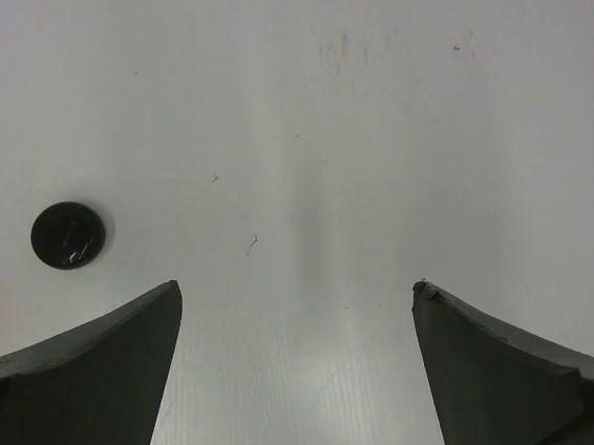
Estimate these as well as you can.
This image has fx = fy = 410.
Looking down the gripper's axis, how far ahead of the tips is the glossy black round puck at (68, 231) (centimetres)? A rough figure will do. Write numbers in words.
ten centimetres

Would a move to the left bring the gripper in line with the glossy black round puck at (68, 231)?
yes

